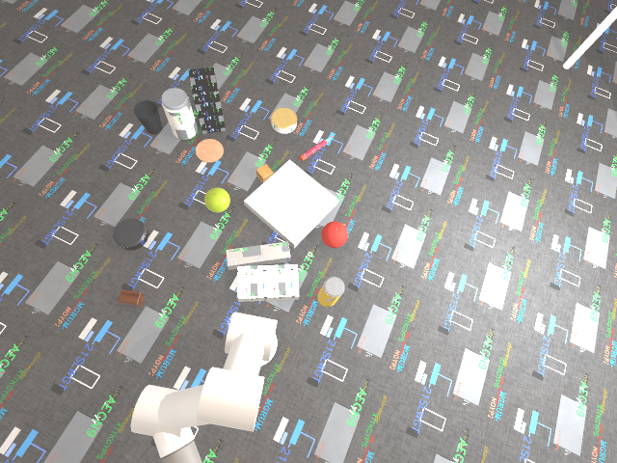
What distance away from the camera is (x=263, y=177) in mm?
1116

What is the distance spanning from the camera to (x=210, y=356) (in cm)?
94.8

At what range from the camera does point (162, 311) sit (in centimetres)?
97.9

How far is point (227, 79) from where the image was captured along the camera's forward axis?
1292 millimetres

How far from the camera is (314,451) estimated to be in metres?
0.890

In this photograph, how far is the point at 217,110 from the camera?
111.6 cm

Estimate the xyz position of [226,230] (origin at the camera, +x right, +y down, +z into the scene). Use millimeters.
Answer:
(-241, -4, 1082)

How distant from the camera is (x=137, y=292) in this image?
0.957 m

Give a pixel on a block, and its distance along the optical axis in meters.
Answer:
(131, 298), 0.950 meters

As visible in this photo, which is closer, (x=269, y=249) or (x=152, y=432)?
(x=152, y=432)

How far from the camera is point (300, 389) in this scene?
93.9 cm

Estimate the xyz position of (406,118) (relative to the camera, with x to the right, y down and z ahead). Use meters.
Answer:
(0.345, -0.399, 1.302)

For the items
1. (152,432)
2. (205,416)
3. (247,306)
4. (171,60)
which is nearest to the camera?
(205,416)

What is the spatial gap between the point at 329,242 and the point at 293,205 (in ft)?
0.519

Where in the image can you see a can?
(283, 121)

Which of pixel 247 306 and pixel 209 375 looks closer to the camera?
pixel 209 375

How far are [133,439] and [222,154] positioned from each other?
80.2 centimetres

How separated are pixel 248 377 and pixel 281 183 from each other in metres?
0.630

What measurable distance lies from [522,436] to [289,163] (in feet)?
3.198
